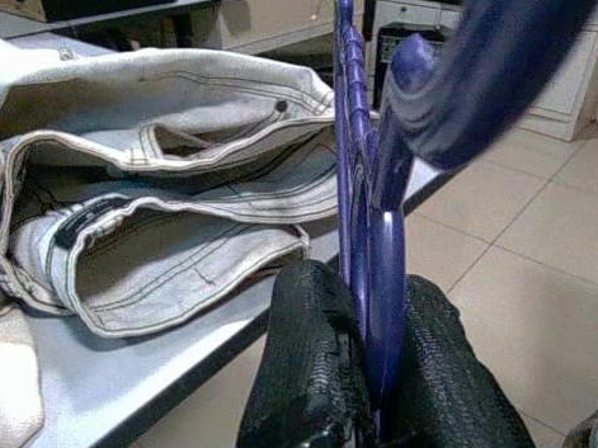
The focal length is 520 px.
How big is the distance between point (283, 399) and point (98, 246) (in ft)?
0.865

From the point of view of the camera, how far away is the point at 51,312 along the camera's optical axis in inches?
10.93

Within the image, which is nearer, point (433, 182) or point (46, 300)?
point (46, 300)

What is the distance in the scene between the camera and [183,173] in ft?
0.954

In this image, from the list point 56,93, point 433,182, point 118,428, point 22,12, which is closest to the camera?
point 118,428

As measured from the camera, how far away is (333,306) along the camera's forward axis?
7.1 cm

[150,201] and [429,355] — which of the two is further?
[150,201]

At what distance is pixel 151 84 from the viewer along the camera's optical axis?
0.340 metres

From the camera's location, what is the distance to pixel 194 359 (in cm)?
25.4

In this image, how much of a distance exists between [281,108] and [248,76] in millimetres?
34

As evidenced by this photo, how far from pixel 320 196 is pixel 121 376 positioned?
16.0 cm

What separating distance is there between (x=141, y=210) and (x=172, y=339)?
0.270ft

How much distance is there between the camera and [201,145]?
369mm

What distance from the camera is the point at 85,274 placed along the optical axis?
0.284 meters

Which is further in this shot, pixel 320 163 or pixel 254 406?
pixel 320 163

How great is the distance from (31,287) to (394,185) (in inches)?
9.93

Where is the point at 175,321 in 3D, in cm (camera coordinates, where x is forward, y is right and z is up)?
(26.3, -6.3, -5.0)

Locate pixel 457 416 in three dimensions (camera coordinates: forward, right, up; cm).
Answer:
(5.6, 1.8, -2.2)

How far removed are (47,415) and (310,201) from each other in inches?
7.27

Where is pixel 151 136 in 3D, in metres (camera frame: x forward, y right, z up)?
(0.329, -0.092, 0.054)

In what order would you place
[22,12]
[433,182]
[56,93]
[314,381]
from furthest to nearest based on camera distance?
[22,12], [433,182], [56,93], [314,381]

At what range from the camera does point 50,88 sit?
0.311 metres

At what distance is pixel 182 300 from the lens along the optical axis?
0.273 m
